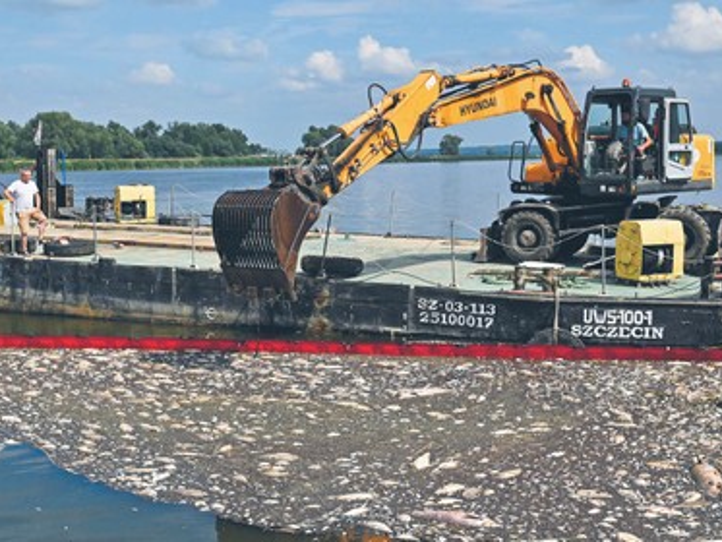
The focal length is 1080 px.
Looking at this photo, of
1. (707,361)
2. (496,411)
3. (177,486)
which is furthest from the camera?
(707,361)

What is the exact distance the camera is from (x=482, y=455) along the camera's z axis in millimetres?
11547

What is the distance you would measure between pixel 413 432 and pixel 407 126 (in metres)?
7.91

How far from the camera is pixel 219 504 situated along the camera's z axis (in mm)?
10366

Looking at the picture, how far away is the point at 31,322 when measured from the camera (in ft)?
78.9

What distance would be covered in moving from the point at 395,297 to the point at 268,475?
951 cm

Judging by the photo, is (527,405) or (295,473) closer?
(295,473)

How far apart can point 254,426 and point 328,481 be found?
2.23 metres

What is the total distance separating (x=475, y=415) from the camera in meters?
13.3

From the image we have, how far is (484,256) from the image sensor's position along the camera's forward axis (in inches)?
902

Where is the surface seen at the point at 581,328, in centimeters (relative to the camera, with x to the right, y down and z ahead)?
(367, 95, 1835)

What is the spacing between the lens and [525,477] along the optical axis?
35.5 ft

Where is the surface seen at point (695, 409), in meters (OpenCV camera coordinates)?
(3.94, 1.63, 13.08)

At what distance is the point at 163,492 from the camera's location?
422 inches

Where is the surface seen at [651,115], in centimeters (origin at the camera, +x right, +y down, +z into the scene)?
(541, -291, 2069)

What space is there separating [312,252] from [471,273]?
16.9ft

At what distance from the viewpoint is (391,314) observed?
20394 millimetres

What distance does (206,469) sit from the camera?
37.1 ft

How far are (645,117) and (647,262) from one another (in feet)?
9.62

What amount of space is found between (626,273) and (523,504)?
1020cm

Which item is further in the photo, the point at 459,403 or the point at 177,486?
the point at 459,403

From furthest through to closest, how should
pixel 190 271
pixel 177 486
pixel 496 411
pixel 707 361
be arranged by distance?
pixel 190 271
pixel 707 361
pixel 496 411
pixel 177 486

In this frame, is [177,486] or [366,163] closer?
[177,486]
